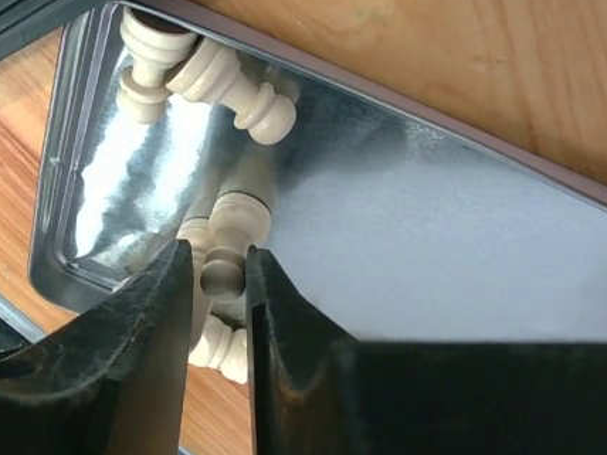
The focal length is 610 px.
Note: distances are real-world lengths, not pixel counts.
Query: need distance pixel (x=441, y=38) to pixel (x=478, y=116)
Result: 22 mm
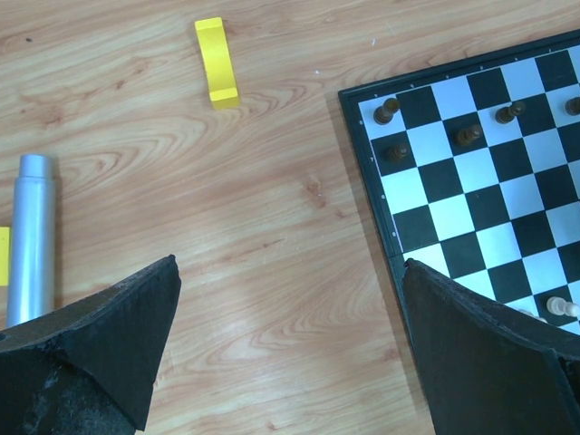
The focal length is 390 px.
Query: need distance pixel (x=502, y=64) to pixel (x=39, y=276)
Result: 458 mm
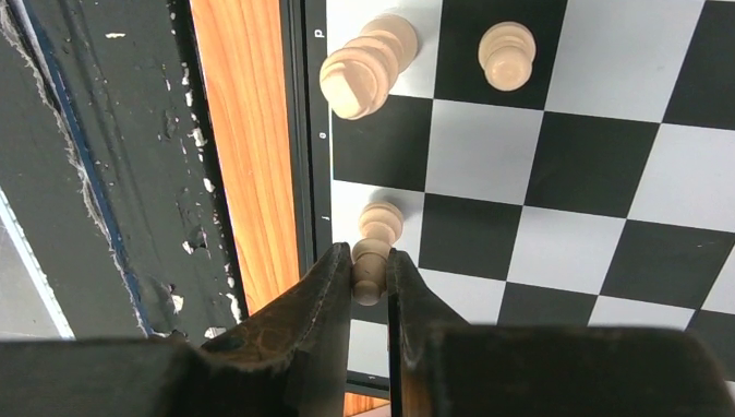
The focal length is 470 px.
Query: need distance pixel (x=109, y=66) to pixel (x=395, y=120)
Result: 127 mm
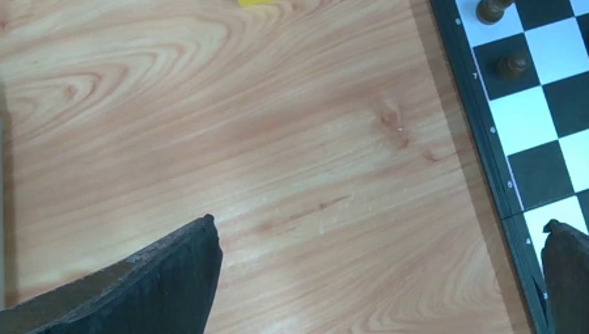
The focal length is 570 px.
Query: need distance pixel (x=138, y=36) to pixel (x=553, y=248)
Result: 306 mm
